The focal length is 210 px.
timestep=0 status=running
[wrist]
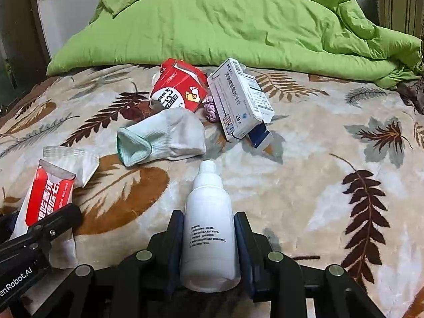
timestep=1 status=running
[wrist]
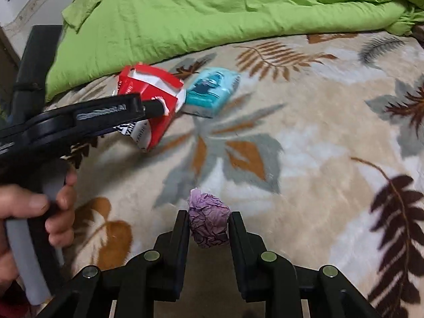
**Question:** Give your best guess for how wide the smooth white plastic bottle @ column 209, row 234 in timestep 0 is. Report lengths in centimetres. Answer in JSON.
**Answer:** {"estimate_cm": 2.6}

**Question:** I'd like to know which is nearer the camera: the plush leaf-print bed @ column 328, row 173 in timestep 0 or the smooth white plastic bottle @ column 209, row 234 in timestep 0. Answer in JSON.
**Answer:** {"estimate": "smooth white plastic bottle"}

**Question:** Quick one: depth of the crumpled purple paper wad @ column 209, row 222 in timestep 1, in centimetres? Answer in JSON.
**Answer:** {"estimate_cm": 10.8}

